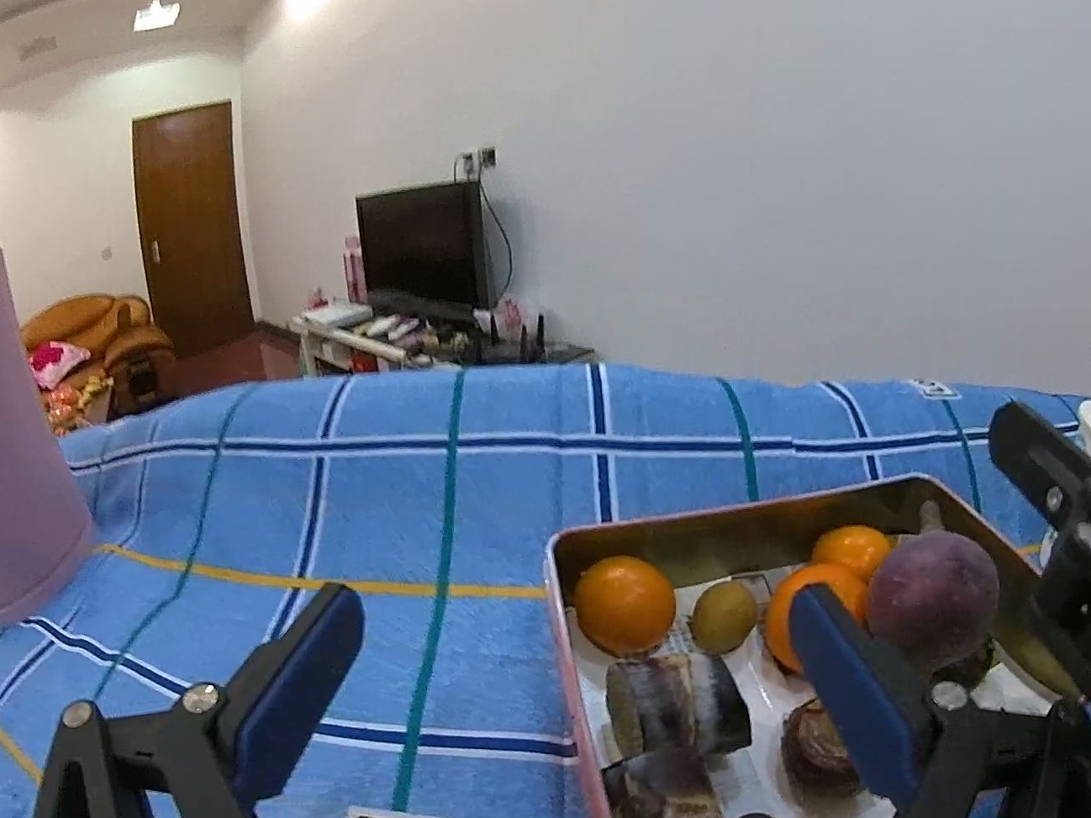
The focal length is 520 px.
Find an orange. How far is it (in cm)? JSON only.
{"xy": [623, 596], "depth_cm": 18.6}
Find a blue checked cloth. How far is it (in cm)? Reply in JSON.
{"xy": [226, 494], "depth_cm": 25.3}
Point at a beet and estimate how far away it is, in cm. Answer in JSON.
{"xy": [935, 588], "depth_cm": 12.8}
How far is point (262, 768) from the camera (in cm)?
5.8
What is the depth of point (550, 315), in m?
1.65
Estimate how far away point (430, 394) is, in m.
0.29
